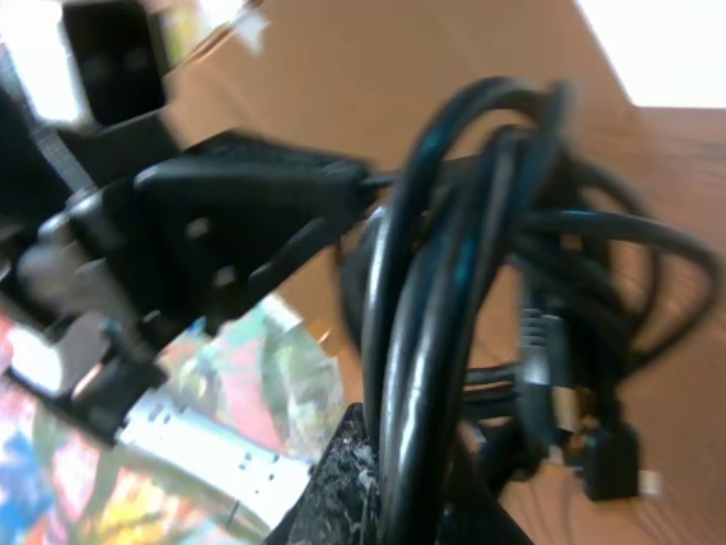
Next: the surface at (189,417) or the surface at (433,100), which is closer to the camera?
the surface at (189,417)
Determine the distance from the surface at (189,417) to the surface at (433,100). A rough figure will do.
approx. 71cm
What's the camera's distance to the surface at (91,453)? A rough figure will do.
approx. 108cm
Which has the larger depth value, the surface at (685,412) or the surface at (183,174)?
the surface at (685,412)
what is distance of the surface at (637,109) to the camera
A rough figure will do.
approx. 95cm
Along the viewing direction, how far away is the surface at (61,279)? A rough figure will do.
approx. 24cm
